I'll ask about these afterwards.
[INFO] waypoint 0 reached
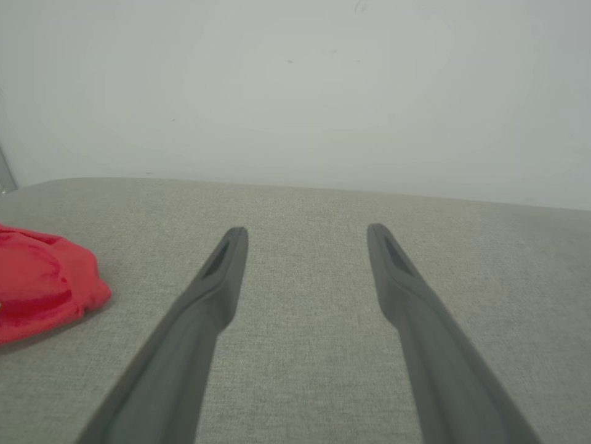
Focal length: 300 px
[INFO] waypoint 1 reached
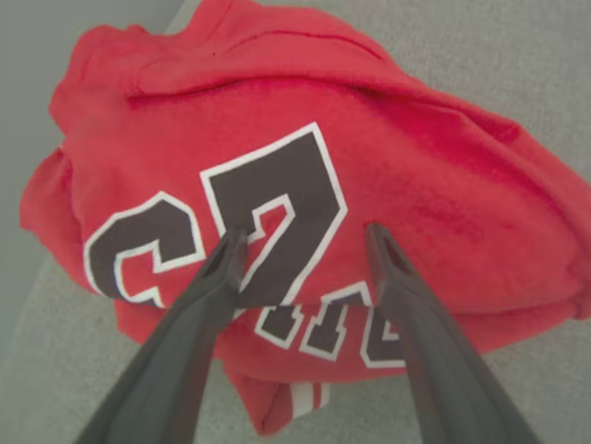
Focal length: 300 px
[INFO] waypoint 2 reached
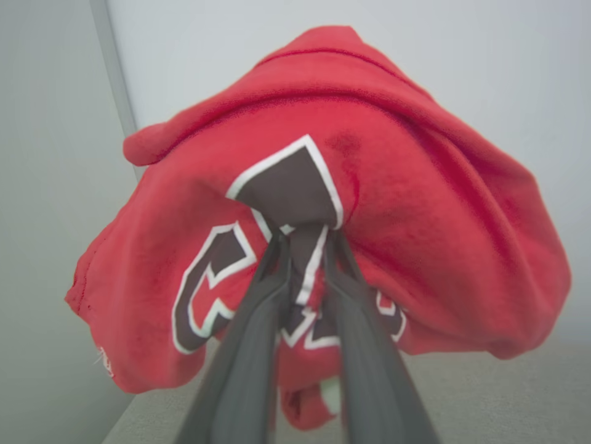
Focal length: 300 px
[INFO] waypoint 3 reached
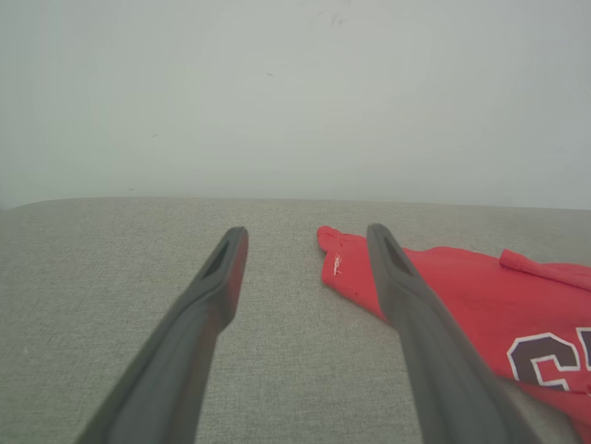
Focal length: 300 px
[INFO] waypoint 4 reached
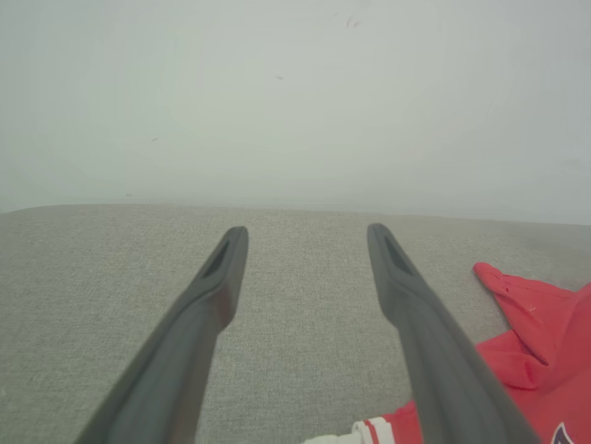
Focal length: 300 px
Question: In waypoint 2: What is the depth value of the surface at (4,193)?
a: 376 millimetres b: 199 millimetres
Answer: a

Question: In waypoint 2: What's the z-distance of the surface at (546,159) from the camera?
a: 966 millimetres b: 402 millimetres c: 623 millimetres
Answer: b

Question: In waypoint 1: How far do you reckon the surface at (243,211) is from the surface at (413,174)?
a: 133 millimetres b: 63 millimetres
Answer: b

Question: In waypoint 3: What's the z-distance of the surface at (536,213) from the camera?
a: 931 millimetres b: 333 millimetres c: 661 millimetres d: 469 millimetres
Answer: d

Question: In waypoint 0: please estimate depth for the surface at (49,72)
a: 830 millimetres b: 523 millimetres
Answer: b

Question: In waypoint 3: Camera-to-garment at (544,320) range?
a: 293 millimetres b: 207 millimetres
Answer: b

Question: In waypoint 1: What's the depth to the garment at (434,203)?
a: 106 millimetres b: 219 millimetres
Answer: a

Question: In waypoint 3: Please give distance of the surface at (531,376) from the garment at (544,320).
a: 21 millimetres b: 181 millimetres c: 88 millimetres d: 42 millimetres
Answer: d

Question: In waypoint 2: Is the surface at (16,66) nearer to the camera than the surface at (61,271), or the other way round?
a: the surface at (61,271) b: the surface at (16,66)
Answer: b

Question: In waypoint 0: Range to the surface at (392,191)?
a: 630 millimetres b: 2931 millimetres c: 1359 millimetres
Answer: a

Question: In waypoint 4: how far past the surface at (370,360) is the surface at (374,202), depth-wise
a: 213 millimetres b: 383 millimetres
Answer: b

